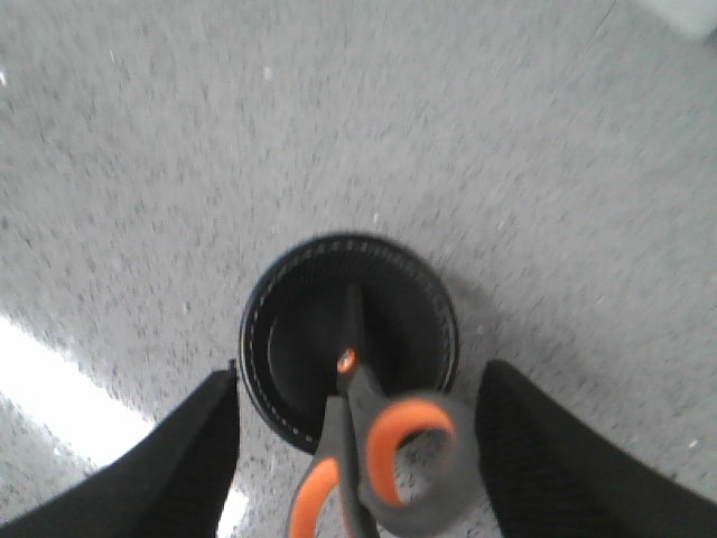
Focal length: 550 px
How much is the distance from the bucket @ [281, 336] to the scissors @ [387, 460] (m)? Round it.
roughly 0.10 metres
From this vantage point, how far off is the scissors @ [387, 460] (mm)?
I'd estimate 139 millimetres.
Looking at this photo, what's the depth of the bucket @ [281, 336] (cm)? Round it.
Depth: 23 centimetres.
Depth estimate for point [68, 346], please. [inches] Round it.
Maybe 12 inches.
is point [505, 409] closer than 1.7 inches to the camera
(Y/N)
N.
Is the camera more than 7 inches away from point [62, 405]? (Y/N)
Y.
